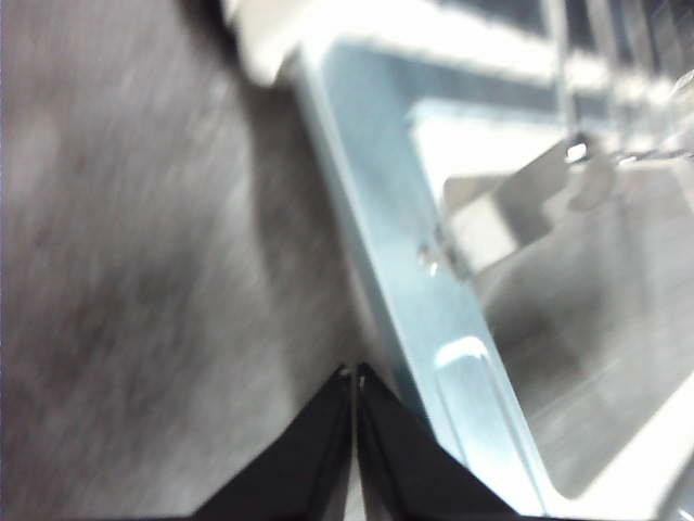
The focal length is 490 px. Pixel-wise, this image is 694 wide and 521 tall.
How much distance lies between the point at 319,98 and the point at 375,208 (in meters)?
0.035

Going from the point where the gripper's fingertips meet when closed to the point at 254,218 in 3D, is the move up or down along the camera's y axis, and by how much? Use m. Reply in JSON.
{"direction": "up", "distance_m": 0.040}

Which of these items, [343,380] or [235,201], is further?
[235,201]

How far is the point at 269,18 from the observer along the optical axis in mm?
134

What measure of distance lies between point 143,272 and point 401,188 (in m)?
0.078

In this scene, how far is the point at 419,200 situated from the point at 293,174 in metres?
0.043

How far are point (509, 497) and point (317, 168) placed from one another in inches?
4.75

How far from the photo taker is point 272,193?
0.522ft

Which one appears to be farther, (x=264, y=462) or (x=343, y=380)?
(x=343, y=380)

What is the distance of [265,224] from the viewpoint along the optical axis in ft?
0.511

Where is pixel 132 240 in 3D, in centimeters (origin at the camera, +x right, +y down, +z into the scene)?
(-5.8, -0.5, 12.9)

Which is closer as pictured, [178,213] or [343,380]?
[343,380]

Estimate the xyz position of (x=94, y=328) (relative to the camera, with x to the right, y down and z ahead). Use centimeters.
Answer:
(-6.3, 1.6, 12.0)

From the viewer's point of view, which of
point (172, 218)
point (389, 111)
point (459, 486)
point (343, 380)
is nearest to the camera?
point (459, 486)

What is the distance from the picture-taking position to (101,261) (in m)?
0.123

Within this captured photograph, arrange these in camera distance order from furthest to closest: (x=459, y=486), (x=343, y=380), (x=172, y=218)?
(x=172, y=218) > (x=343, y=380) > (x=459, y=486)

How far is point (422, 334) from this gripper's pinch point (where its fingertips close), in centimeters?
2.2

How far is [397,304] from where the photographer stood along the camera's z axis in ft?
0.451

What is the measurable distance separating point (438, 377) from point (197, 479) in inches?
2.78

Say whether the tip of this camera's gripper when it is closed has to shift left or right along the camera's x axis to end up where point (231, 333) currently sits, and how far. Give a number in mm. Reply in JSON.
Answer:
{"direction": "left", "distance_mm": 36}

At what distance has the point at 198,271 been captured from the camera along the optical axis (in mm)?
139

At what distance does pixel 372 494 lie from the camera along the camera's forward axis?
8.9 centimetres

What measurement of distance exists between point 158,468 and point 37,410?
3.2 cm

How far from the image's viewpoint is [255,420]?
145 mm

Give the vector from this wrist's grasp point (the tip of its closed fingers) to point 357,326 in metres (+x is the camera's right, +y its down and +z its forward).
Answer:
(0.001, -0.004, 0.042)

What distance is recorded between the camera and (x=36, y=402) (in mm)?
110

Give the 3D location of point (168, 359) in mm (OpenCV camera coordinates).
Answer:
(-49, 26, 131)
